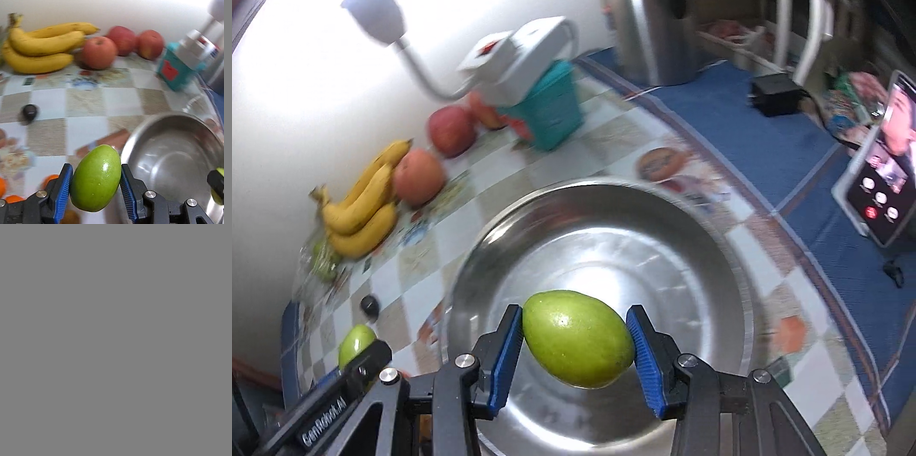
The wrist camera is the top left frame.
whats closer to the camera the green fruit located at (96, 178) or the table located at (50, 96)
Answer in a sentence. Between the green fruit located at (96, 178) and the table located at (50, 96), the one more in the foreground is the green fruit.
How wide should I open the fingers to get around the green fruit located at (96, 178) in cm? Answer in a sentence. The breadth of the green fruit located at (96, 178) is about 3.4 centimetres.
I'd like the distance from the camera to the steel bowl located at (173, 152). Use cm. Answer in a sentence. The camera sees the steel bowl located at (173, 152) at a depth of 21.8 centimetres.
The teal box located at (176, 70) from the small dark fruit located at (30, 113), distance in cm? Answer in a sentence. A string stretched from the teal box located at (176, 70) to the small dark fruit located at (30, 113) would measure 28.8 centimetres.
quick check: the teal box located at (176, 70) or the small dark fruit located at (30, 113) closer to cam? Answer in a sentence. The teal box located at (176, 70) and the small dark fruit located at (30, 113) differ in depth, and the closer of them is the small dark fruit.
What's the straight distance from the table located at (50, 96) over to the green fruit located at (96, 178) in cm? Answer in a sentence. From the table located at (50, 96) to the green fruit located at (96, 178) it is 19.5 centimetres.
